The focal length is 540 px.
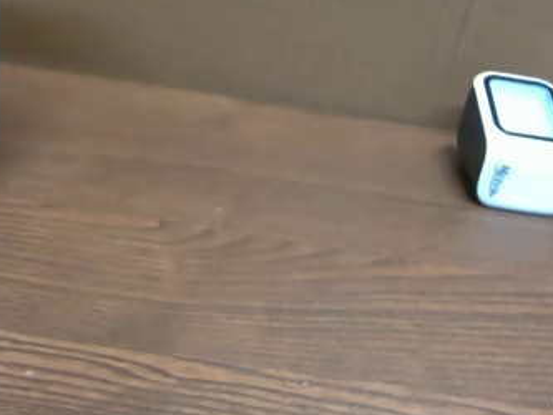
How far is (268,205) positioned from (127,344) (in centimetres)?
16.8

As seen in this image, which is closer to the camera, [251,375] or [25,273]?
[251,375]

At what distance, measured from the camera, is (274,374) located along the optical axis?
0.978 ft

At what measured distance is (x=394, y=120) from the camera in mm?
633

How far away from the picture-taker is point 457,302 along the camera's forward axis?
1.195ft

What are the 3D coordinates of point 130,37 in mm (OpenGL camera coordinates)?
(-168, 196, -607)

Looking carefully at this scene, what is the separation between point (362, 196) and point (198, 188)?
139 mm

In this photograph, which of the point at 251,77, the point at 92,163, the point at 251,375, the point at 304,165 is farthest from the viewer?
the point at 251,77

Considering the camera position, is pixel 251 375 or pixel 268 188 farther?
pixel 268 188

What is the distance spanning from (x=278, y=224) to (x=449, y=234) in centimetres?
13.7

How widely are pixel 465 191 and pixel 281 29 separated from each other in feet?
0.870

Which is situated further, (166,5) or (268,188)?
(166,5)

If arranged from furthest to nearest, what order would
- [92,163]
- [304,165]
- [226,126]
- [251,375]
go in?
[226,126], [304,165], [92,163], [251,375]

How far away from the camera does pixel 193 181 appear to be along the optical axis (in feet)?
1.455

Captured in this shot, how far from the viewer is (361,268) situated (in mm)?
382

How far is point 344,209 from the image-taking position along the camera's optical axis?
44.0cm

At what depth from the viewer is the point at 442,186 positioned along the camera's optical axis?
0.492 meters

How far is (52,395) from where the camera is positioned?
269 mm

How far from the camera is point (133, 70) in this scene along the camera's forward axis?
0.630 metres

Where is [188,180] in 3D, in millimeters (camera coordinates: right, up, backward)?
(-73, 23, -445)

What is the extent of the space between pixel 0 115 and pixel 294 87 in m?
0.312

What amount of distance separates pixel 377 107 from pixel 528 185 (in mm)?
212

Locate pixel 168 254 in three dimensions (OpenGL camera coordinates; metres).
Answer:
(-0.073, -0.032, -0.367)
